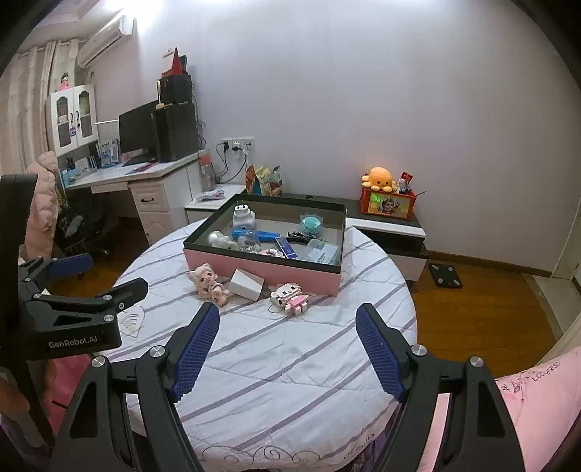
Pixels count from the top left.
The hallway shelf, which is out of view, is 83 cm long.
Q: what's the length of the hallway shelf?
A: 83 cm
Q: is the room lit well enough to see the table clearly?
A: Yes, the lighting is bright and the tabletop is easy to see.
Q: Do you think the black floor scale at x=445, y=275 or the doll at x=208, y=280 is closer to the camera?
A: the doll
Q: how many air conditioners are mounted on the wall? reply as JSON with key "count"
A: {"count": 1}
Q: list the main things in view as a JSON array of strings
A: ["open box with jars and containers", "table with a white cloth", "orange plush toy", "desk", "monitor", "speaker", "air conditioner", "curtain", "wall cabinet", "black gripper jaws"]
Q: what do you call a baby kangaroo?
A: a joey
